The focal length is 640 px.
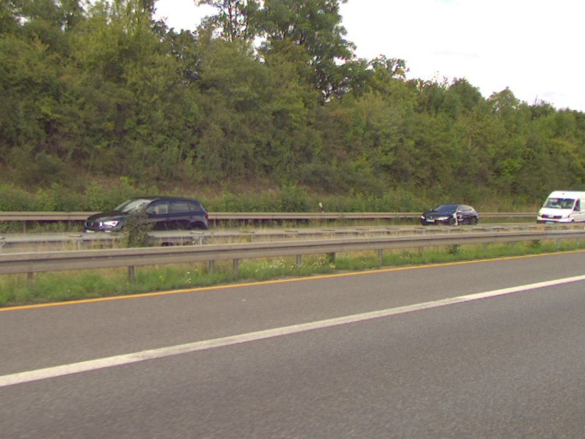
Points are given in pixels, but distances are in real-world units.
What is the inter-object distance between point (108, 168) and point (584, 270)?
67.2ft

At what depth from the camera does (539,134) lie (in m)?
68.0

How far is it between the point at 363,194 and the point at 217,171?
418 inches

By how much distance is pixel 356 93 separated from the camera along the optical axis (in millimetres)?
57860

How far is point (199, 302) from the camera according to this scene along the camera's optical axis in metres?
9.90

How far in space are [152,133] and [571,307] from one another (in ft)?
84.0

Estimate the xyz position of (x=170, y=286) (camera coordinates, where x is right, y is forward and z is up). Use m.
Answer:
(-2.23, 11.54, -1.19)

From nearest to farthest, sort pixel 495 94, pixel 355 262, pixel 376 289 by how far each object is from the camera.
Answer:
pixel 376 289 < pixel 355 262 < pixel 495 94

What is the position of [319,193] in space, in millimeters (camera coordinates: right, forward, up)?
(1538, 40523, 1554)

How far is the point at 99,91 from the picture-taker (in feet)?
102

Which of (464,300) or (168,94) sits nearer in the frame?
(464,300)

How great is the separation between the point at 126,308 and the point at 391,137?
40.4m

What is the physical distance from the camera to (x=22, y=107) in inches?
1045

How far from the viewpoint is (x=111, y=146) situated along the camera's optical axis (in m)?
30.3

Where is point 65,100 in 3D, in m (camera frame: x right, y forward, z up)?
(-10.59, 28.79, 5.38)

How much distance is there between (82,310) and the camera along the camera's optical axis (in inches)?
347

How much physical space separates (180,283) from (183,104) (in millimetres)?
23918

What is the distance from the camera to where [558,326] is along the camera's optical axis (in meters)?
8.72

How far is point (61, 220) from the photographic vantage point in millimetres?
24569

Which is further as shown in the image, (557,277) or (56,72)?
(56,72)

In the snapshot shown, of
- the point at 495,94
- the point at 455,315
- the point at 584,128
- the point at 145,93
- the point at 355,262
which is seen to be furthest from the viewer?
the point at 584,128

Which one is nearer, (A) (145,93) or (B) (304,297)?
(B) (304,297)

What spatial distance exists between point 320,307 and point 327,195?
3129 cm
